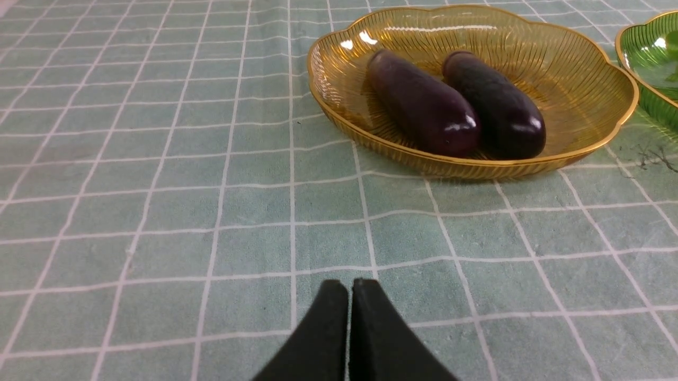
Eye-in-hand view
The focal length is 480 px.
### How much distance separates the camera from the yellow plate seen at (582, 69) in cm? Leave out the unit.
40

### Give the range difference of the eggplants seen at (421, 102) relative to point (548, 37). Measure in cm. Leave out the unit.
-9

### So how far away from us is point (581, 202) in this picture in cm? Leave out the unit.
31

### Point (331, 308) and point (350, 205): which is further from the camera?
point (350, 205)

